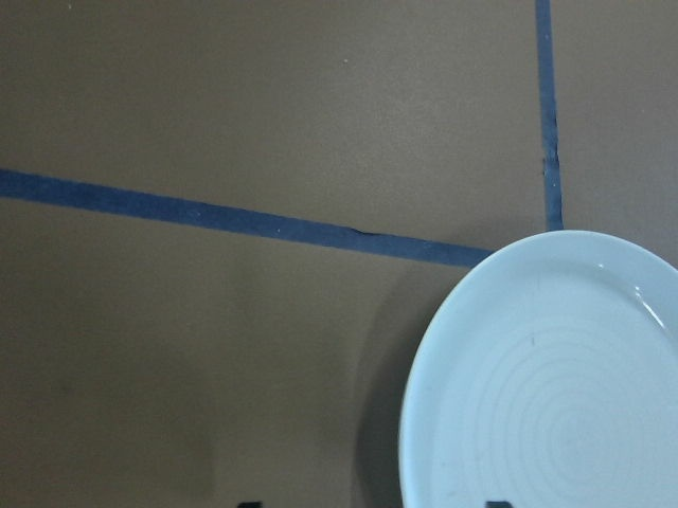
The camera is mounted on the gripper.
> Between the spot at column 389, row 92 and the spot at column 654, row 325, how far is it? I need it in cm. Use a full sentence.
The distance separating the spot at column 654, row 325 and the spot at column 389, row 92 is roughly 18.3 cm.
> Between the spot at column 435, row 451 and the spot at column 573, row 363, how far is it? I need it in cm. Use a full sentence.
The actual distance between the spot at column 573, row 363 and the spot at column 435, row 451 is close to 8.6 cm.
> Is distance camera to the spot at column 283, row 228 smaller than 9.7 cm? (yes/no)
no
